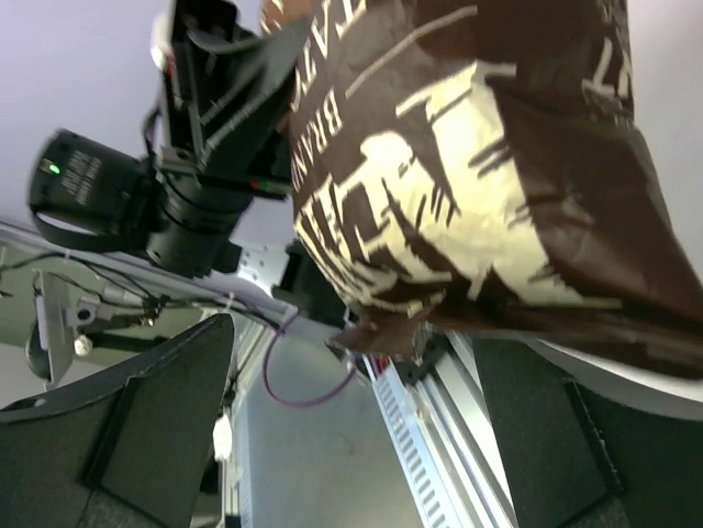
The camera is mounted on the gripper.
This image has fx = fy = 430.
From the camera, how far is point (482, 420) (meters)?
~0.36 m
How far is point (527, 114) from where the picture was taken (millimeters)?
~85 mm
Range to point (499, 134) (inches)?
~3 in
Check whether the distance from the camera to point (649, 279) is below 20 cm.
Yes
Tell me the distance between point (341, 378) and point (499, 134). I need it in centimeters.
~52 cm
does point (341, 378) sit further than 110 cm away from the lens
No
